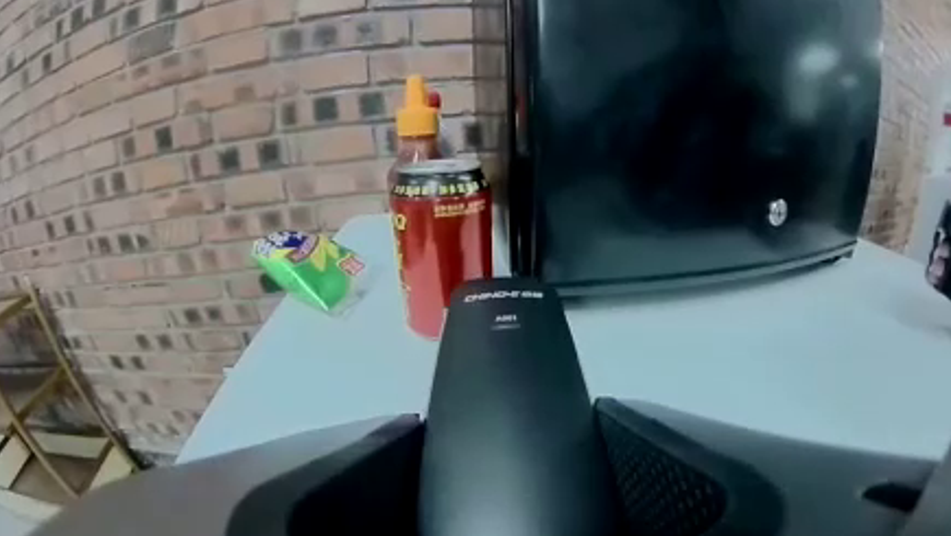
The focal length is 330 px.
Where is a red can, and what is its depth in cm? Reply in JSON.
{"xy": [444, 243], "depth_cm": 19.9}
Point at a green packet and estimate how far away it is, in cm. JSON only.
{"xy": [307, 265], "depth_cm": 25.7}
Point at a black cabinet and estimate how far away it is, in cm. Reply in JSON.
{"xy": [702, 25], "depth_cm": 17.6}
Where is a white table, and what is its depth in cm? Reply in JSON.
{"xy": [788, 353], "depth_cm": 18.8}
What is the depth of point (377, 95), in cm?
49.5
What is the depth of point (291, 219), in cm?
52.9
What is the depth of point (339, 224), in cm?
55.3
